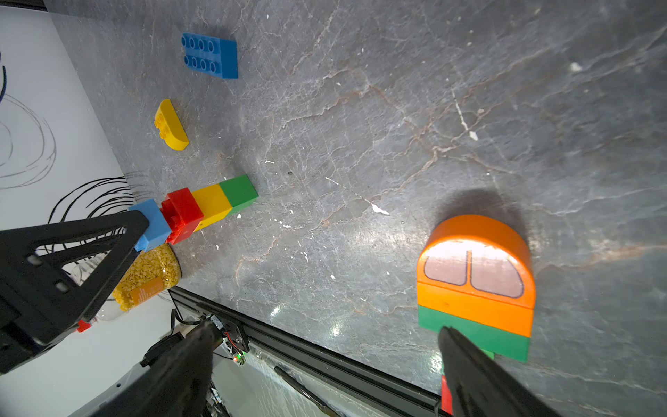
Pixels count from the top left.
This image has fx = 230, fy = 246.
Measured along the approach axis, the fingertips are short of the blue brick at column 209, row 57 by 20.8 cm.
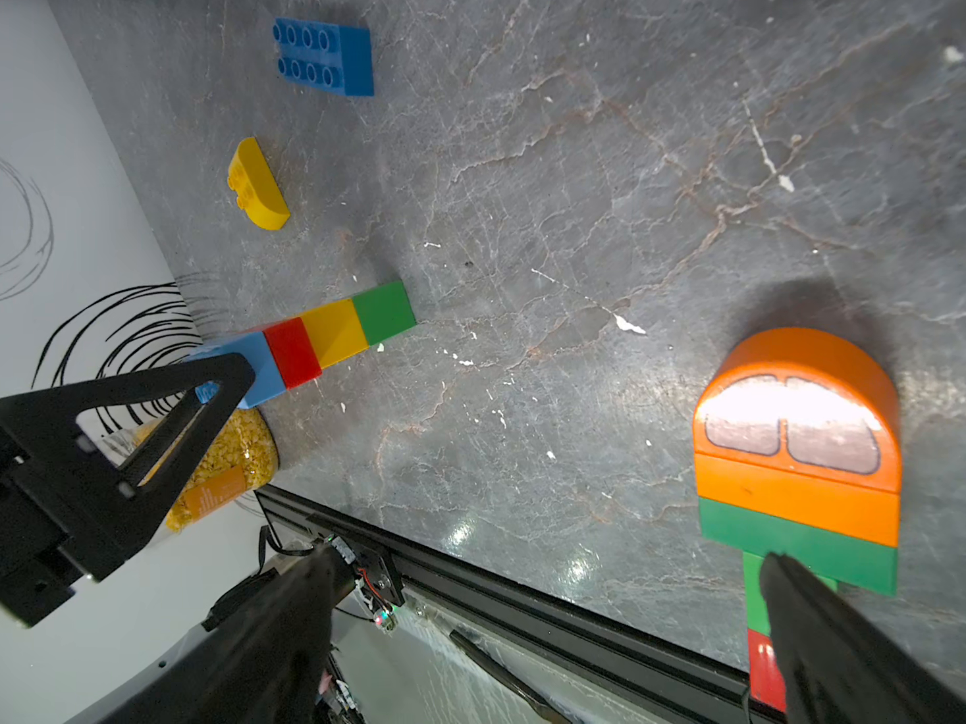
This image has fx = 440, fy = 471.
Measured along the approach axis, the fingertips are short of the blue brick at column 326, row 53 by 21.7 cm.
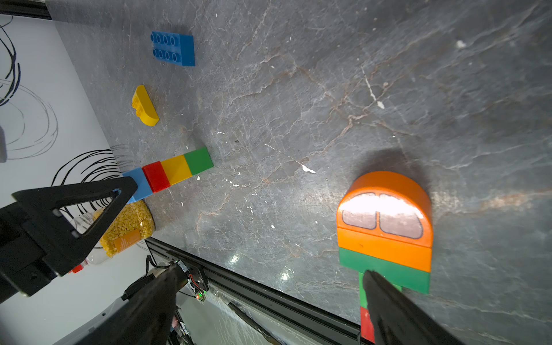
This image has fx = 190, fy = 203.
Measured along the approach axis, the fingertips are short of the blue brick at column 173, row 46 by 20.8 cm.
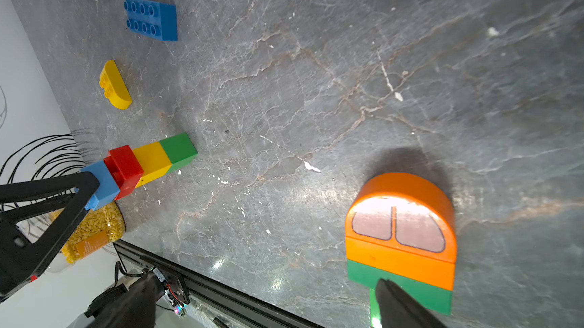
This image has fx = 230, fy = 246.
Measured along the approach axis, the fingertips are short of the blue brick at column 152, row 16 by 20.4 cm.
